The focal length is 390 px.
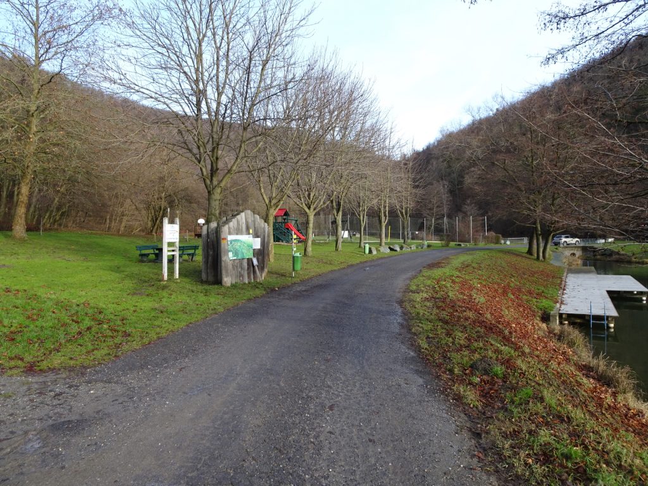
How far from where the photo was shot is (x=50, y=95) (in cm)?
1823

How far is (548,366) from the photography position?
6199 mm

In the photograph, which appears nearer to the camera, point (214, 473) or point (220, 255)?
point (214, 473)

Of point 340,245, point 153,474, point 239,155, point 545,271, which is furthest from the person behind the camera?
point 340,245

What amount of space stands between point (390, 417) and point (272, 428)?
1192 mm

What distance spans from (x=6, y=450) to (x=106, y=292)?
660cm

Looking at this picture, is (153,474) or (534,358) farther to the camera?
(534,358)

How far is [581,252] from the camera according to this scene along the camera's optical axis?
38.5m

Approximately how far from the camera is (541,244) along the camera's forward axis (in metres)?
30.2

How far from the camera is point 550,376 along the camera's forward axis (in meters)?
5.57

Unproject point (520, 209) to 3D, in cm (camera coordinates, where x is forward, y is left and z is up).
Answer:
(2409, -1226, 207)

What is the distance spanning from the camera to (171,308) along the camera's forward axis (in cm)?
831

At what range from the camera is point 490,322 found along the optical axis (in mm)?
8844

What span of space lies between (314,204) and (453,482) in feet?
63.1

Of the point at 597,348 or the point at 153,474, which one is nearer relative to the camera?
the point at 153,474

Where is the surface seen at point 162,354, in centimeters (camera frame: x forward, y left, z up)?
(565, 236, -163)

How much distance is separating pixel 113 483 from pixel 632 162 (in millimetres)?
6059

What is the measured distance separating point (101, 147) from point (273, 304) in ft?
24.0

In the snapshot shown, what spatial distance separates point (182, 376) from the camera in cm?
484

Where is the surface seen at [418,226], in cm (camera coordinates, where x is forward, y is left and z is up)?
(5372, -1316, 233)

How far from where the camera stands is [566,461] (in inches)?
133

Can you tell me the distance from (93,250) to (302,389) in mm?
17950

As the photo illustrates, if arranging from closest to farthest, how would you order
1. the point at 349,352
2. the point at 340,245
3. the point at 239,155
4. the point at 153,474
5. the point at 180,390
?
the point at 153,474 → the point at 180,390 → the point at 349,352 → the point at 239,155 → the point at 340,245
